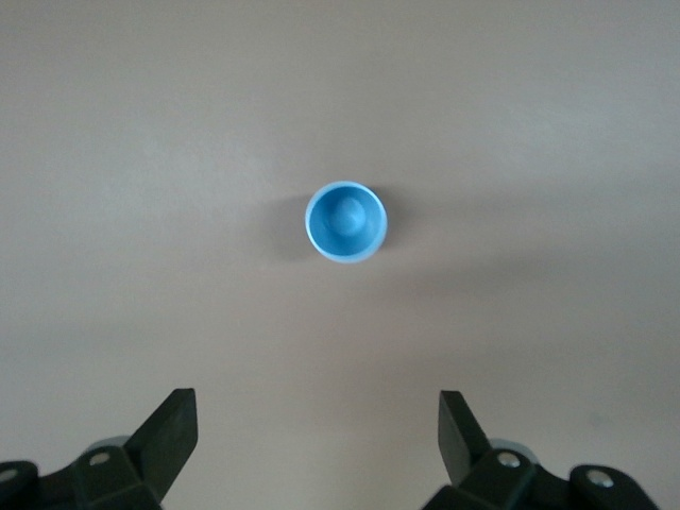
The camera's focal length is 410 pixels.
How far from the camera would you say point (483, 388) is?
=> around 53.9 cm
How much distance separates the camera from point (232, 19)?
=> around 45.9 cm
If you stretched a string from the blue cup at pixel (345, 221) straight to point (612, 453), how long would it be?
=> around 48.4 cm
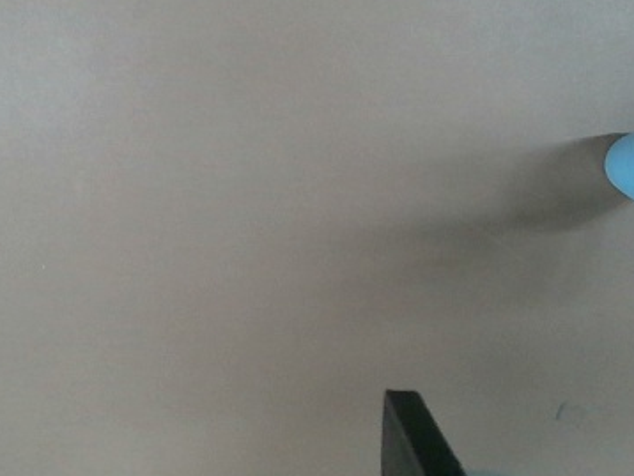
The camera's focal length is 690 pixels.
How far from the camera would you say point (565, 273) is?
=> around 66.3 cm
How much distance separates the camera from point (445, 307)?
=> around 65.4 cm
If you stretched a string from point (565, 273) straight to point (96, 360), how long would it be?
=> around 43.4 cm
